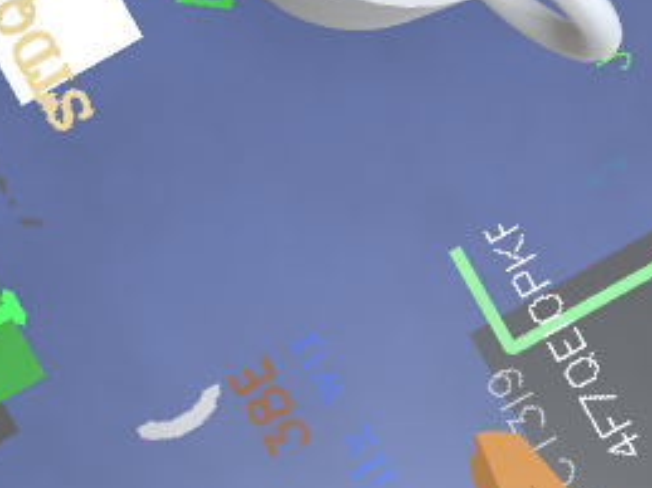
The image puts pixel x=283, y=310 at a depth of 37.8 cm.
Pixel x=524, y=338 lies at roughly 38.9 cm from the camera.
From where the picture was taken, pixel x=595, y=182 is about 38.7 cm away.
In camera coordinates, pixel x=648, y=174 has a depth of 38.9 cm.
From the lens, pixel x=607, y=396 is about 39.4 cm away.
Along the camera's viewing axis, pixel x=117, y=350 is 37.2 cm out.
